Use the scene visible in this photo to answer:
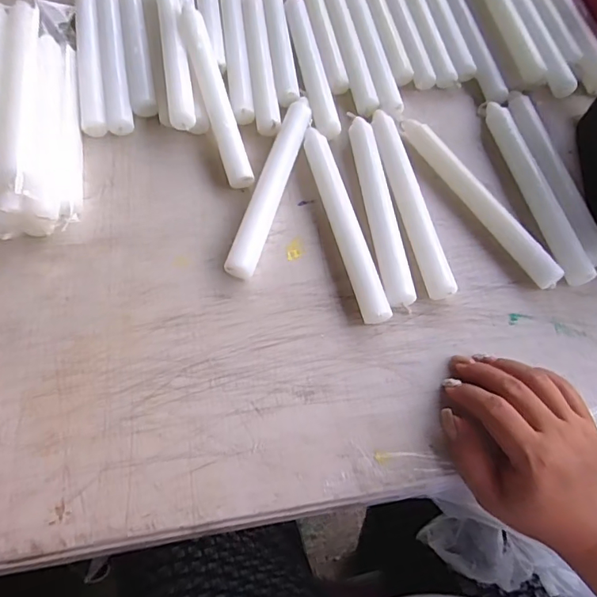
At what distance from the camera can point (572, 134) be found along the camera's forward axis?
483mm

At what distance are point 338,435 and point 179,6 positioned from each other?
425 millimetres

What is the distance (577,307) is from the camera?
39.1cm

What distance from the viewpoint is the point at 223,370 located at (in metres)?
0.365

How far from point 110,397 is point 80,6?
404mm

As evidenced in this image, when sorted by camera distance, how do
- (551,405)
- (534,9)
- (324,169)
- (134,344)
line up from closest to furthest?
(551,405), (134,344), (324,169), (534,9)

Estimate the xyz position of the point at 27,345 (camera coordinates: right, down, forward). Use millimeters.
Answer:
(-192, 33, 370)

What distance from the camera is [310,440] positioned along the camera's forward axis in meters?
0.344

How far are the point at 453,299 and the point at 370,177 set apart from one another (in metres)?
0.127

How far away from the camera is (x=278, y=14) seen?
52.0 cm

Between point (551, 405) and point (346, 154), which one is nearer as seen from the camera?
point (551, 405)

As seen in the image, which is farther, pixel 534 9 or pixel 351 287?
pixel 534 9

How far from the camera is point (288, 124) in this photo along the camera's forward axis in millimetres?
452

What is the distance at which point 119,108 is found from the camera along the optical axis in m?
0.457

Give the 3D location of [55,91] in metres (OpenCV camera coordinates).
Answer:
(-0.206, -0.177, 0.437)

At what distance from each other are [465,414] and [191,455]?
0.598 feet

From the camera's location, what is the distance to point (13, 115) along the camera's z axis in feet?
1.298

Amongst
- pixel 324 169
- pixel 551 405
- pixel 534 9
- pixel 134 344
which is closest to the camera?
pixel 551 405

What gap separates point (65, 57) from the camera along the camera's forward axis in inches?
18.47

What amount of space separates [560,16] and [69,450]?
58.8 cm

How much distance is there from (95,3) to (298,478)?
50.0cm

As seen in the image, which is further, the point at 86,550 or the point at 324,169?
the point at 324,169

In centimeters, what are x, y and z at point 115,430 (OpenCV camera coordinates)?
(-12.1, 8.7, 34.6)
